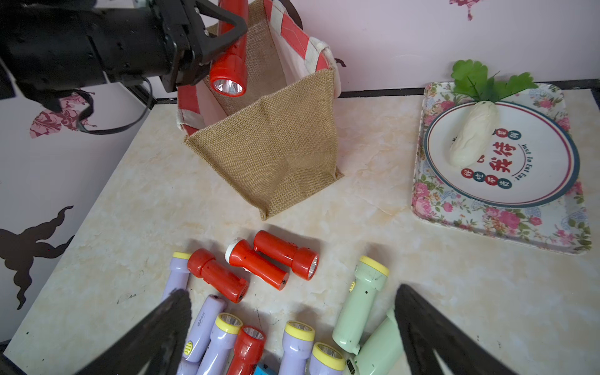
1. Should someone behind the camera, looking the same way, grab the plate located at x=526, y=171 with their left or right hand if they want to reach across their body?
left
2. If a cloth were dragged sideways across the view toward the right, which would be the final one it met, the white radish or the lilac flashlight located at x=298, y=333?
the white radish
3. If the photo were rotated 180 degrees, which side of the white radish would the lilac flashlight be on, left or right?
right
